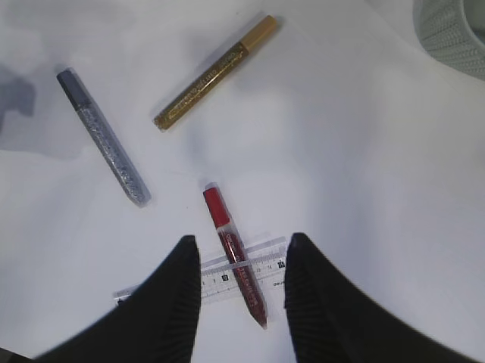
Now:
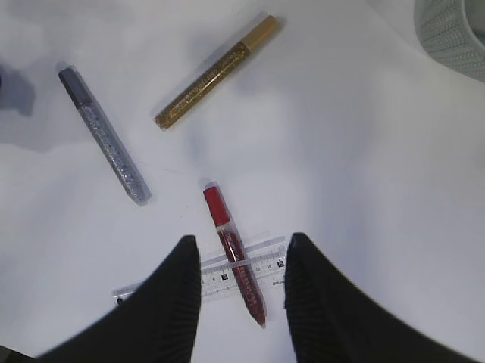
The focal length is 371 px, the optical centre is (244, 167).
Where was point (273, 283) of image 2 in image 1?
[274, 284]
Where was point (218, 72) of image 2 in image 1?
[217, 72]
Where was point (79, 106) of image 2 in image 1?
[78, 108]
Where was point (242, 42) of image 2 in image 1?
[240, 42]
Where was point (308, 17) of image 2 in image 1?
[306, 17]
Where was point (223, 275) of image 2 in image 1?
[224, 276]
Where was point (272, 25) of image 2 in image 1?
[271, 25]
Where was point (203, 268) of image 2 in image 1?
[203, 269]
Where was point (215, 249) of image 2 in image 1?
[215, 250]
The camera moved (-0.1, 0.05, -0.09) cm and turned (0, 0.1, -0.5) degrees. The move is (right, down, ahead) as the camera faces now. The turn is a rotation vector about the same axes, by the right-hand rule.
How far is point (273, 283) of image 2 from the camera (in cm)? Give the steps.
Match in image 1: (274, 284)
Lens distortion: small
Without the rotation = (274, 284) rotated by (0, -0.1, 0.5) degrees = (272, 284)
Parallax in x = 272 - 273 = -1 px, too small to triangulate
Depth by eye ~ 32.5 cm
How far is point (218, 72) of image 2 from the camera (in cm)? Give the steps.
Match in image 1: (217, 72)
Lens distortion: small
Without the rotation = (217, 72) rotated by (0, -0.1, 0.5) degrees = (217, 72)
Parallax in x = 217 - 218 = -1 px, too small to triangulate
Depth by eye ~ 30.7 cm
